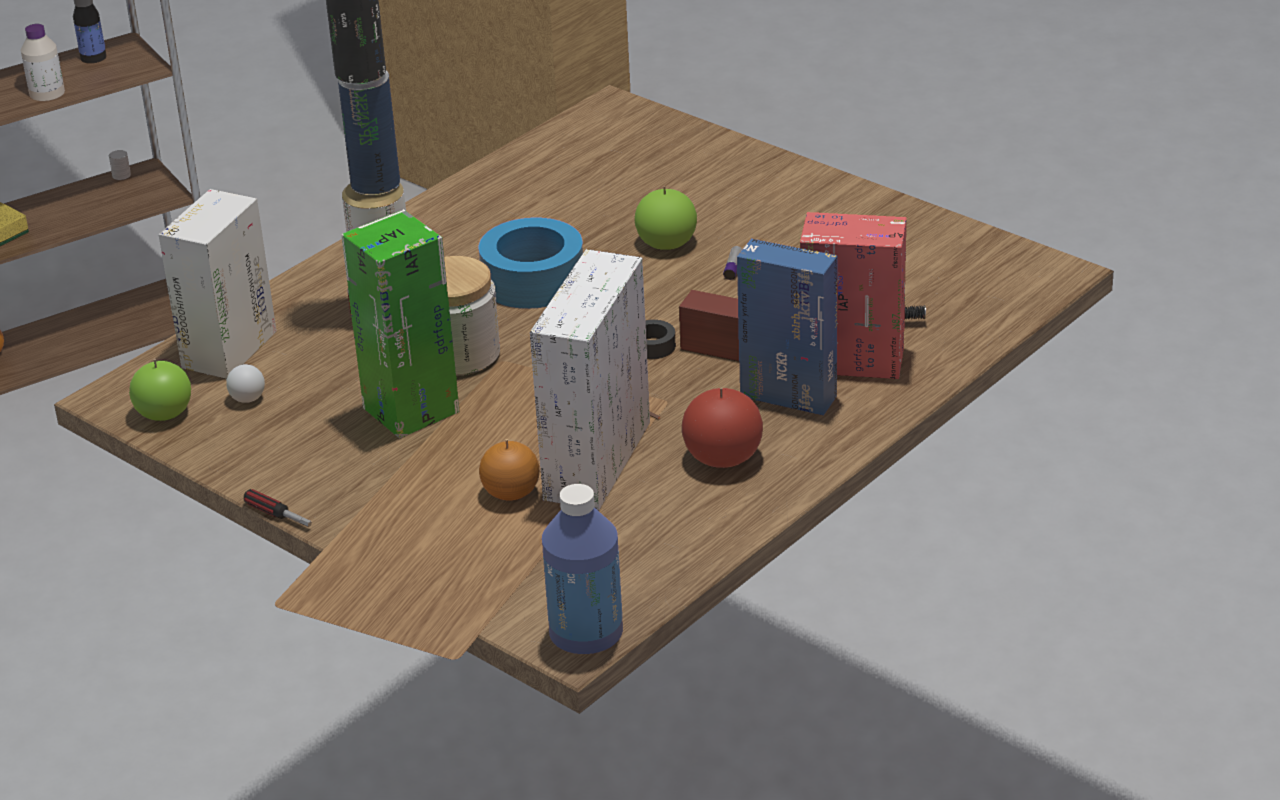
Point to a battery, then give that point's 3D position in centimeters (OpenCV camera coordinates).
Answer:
(731,263), at (10.2, -15.2, 282.2)

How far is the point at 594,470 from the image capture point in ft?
8.053

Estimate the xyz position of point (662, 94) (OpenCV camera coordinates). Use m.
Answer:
(0.044, -0.602, 5.001)

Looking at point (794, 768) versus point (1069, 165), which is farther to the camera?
point (1069, 165)

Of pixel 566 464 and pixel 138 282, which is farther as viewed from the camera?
pixel 138 282

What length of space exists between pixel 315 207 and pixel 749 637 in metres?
1.476

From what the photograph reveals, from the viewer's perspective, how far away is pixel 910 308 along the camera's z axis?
271.7 centimetres

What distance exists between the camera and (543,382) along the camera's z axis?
7.921 ft

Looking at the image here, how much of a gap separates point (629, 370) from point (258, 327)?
46.4 cm

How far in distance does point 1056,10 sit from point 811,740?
227.4 cm

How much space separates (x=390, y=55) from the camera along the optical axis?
461.2cm

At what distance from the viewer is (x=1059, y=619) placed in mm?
3637

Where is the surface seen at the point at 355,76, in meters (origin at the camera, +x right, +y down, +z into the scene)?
(-0.291, -0.331, 2.600)

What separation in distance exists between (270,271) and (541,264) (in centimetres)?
182.6

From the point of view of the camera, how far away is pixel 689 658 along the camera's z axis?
3.600m

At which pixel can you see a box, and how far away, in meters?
[591, 375], 2.393 meters

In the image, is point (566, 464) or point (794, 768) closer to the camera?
point (566, 464)

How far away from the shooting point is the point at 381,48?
2603mm

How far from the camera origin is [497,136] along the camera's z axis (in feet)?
14.814
